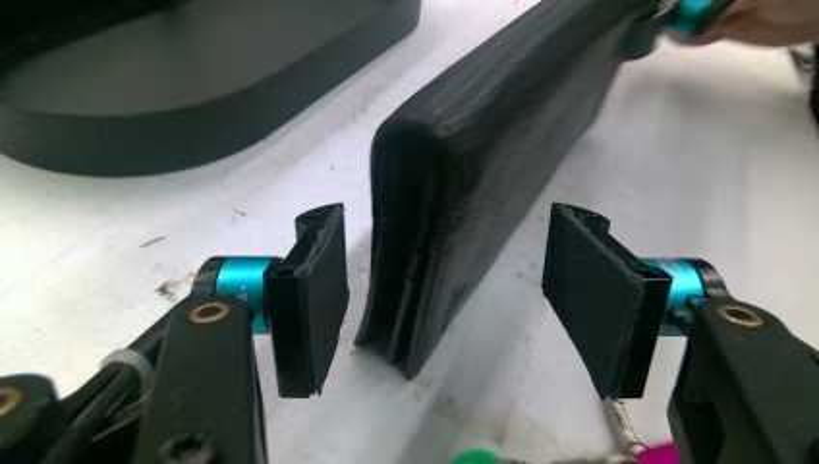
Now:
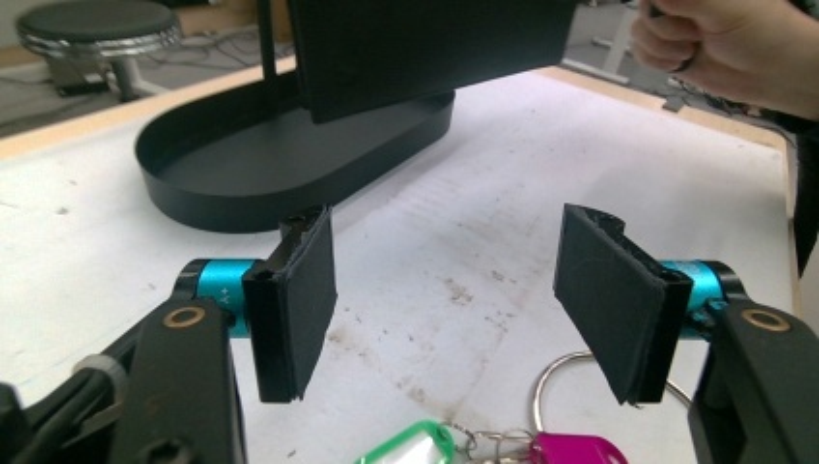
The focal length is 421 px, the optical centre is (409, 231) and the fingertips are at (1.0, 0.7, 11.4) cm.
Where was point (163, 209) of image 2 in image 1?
[1, 148]
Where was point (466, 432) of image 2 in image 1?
out of view
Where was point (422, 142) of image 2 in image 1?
[390, 35]
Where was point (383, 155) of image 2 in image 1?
[343, 51]
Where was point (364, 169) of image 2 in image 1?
[318, 71]
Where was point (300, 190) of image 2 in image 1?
[228, 102]
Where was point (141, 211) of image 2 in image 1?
out of view
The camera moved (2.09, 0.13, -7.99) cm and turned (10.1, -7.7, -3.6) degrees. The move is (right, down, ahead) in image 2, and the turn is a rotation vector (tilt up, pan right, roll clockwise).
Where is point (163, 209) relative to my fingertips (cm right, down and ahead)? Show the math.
Match in image 1: (1, 148)
Lens distortion: small
With the camera's turn undone = (1, 148) rotated by (-10.1, 7.7, 3.6) degrees = (109, 208)
Shift in x = 109 - 163 = -54 px
Pixels from centre = 109 - 409 = -300 px
Depth = (focal length * move right - pixels from centre * move ahead) / shift = (421 * 2.09 - (-300) * (-7.99)) / (-54) = (879.89 - 2397) / (-54) = -1517.11 / (-54) = 28.1 cm
Right of the camera: about -16.6 cm
Down from the camera: about -1.5 cm
From the fingertips = (right, down, depth) - fingertips = (-16.6, -1.5, 28.1) - (1.0, 0.7, 11.4) = (-17.6, -2.2, 16.7) cm
Between the fingers? no
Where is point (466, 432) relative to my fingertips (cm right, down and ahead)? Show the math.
Match in image 1: out of view, so can't triangulate
Depth by eye: about 17.1 cm
Right of the camera = (x - centre x) * depth / focal length = (466 - 409) * 17.1 / 421 = 2.3 cm
Down from the camera = (y - centre y) * depth / focal length = (432 - 231) * 17.1 / 421 = 8.2 cm
From the fingertips = (right, down, depth) - fingertips = (2.3, 8.2, 17.1) - (1.0, 0.7, 11.4) = (1.3, 7.5, 5.7) cm
Between the fingers? no
